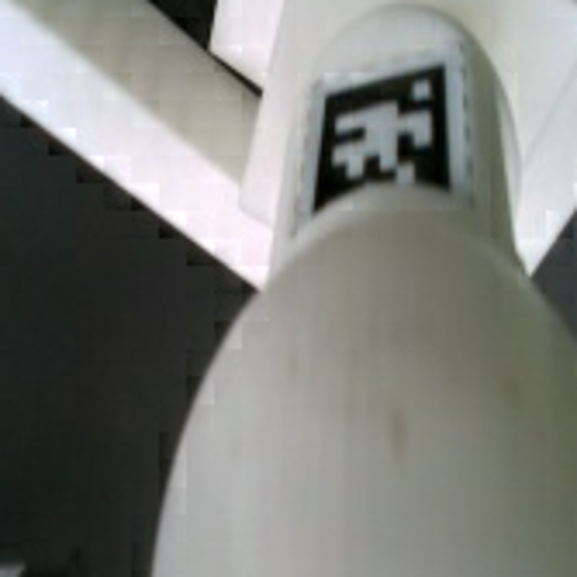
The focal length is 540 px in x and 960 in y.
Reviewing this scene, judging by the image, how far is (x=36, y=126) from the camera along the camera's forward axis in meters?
0.209

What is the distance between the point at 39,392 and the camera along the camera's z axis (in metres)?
0.272

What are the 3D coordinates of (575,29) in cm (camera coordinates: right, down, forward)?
(5.7, -2.9, 10.8)

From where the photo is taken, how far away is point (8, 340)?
0.852ft

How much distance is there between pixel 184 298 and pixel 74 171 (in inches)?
2.06

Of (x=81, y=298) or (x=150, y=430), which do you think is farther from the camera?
(x=150, y=430)

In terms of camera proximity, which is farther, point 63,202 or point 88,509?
point 88,509

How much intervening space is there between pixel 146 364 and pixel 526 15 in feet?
0.635

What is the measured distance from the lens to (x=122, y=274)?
0.235 metres

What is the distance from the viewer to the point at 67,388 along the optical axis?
26.9 cm

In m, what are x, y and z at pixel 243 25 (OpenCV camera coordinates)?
(-0.014, -0.046, 0.173)

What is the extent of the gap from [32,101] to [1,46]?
1.2 centimetres

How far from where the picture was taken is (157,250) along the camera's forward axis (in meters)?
0.228

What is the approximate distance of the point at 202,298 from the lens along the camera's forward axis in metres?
0.237

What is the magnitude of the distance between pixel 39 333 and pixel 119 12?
119mm

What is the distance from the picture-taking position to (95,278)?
0.781 feet

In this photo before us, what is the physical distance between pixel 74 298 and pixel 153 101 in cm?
10.1

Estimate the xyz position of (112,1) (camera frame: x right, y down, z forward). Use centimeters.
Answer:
(-5.5, -5.0, 17.4)

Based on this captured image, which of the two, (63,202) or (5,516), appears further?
(5,516)

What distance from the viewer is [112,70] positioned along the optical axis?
0.533 ft

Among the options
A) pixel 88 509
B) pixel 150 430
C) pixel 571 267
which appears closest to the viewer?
pixel 571 267

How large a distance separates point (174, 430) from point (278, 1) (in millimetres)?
152

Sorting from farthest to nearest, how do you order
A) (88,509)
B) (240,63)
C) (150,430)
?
(88,509) > (150,430) > (240,63)
